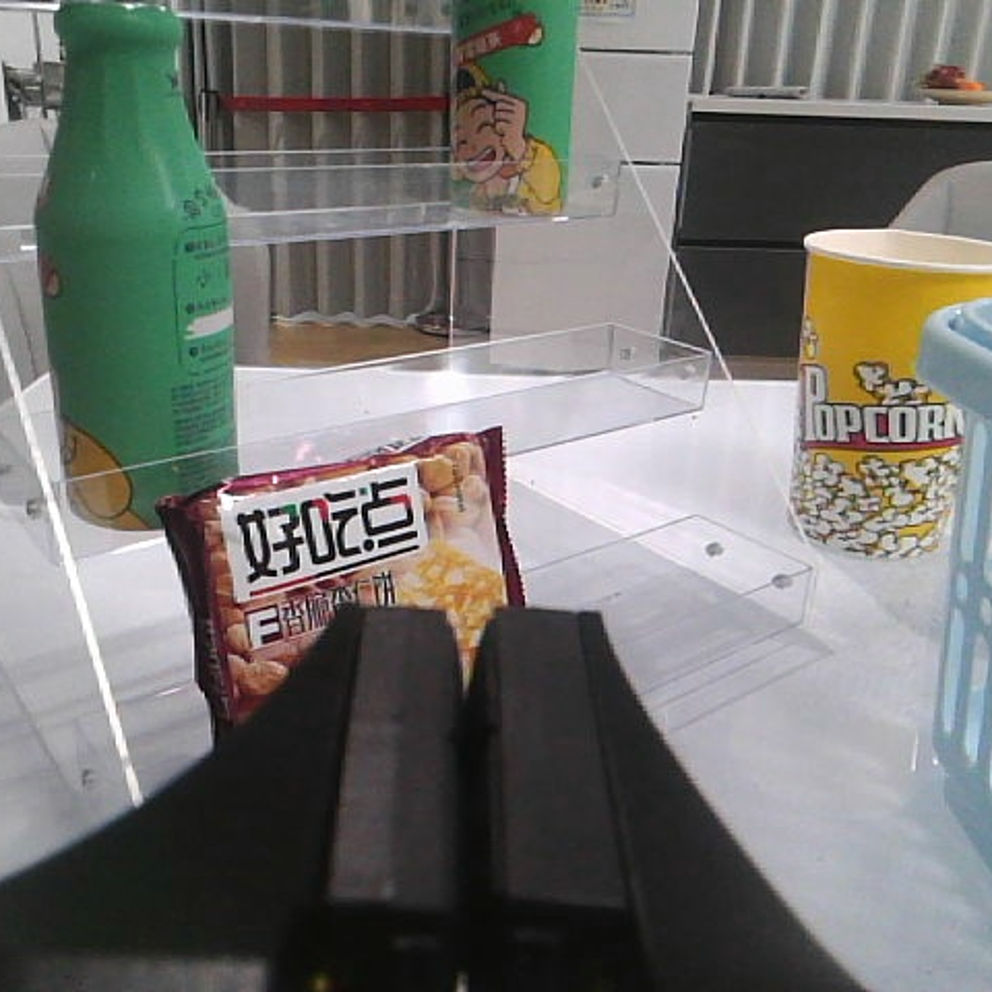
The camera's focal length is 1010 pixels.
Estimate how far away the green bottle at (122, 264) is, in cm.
34.2
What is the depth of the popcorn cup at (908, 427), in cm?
60.5
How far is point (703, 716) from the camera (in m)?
0.450
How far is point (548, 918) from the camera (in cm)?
6.9
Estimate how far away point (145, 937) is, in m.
0.060
